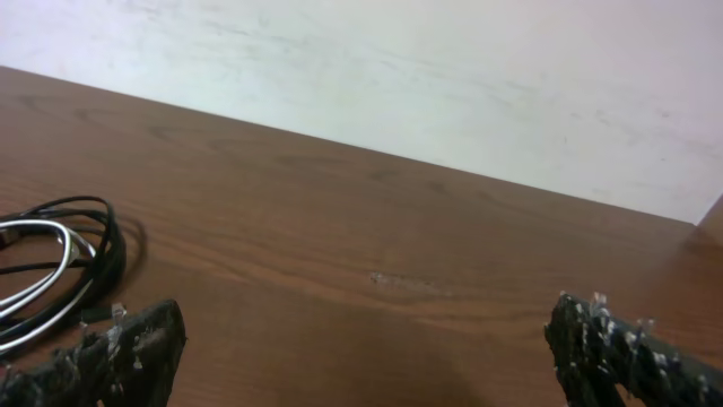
I'd like the distance from the camera to the spot at 177,326. Roughly is fine.
Answer: 9 centimetres
What is the depth value of the spot at 554,181? Roughly is fine.
Answer: 62 centimetres
What depth would a depth sensor at the camera report for the spot at 687,223? Roughly is fine.
Answer: 61 centimetres
How far off is the spot at 349,215 from whoever took this picture? Roughly is fine.
Answer: 44 centimetres
how far away is the spot at 680,75 from the camera in this shot
Roughly is fine.
Answer: 52 centimetres
distance camera the spot at 676,167
Roughly is fine.
Answer: 58 centimetres
In this image, is the spot at 340,291 over 10 centimetres away from the camera? Return a boolean.
Answer: True
